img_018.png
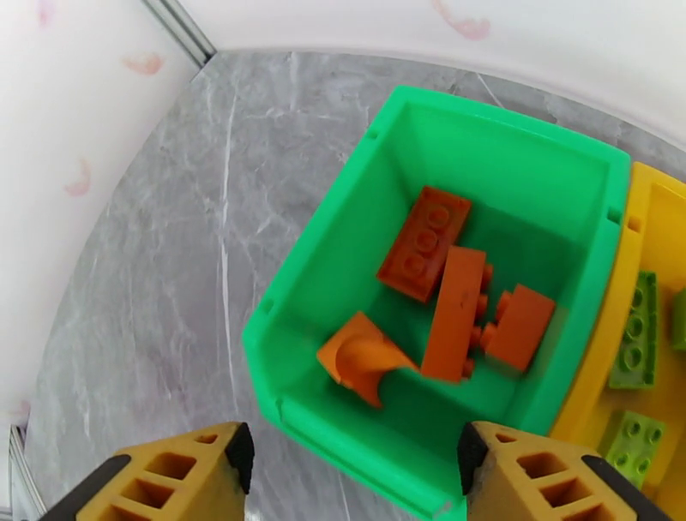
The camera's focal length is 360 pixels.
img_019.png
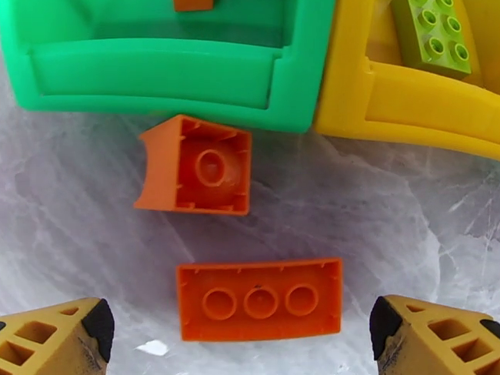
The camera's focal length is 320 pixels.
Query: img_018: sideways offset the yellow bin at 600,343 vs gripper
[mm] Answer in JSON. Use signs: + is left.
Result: {"left_mm": -80}
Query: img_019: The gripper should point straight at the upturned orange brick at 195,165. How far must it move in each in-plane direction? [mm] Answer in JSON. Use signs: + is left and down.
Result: {"left_mm": 18, "down_mm": -32}
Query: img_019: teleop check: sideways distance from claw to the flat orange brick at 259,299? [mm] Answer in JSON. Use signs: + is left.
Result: {"left_mm": -4}
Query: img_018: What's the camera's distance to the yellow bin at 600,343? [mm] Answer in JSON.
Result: {"estimate_mm": 94}
